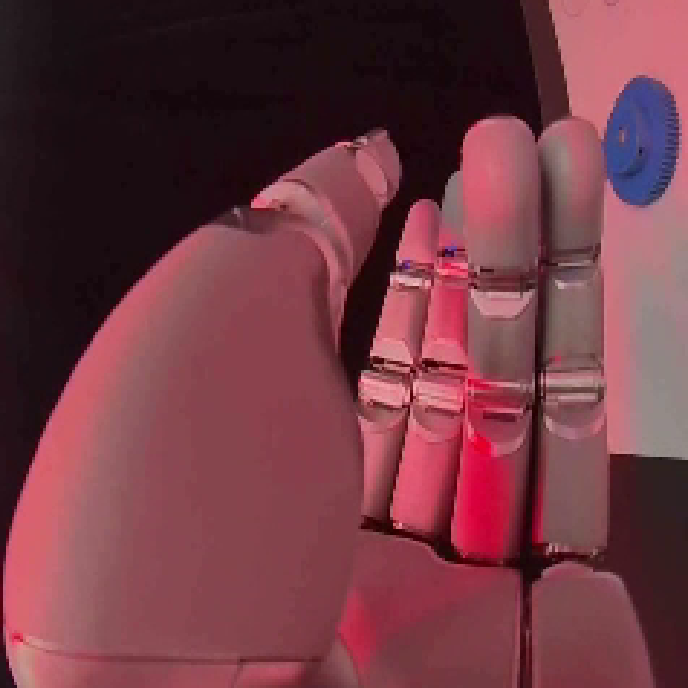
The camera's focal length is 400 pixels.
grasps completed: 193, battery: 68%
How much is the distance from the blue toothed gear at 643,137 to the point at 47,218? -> Around 102.0 cm.
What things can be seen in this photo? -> A jointed robot hand, a toothed wheel, a pale surface and a dark background.
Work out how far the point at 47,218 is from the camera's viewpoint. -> Around 71.8 cm.
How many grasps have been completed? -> 193 grasps have been completed.
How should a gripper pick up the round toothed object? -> Grip it gently by opposite edges.
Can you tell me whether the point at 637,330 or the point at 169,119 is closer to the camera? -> The point at 637,330.
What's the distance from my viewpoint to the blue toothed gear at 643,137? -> Around 17.3 cm.
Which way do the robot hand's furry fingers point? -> They point up, but they're smooth, not furry.
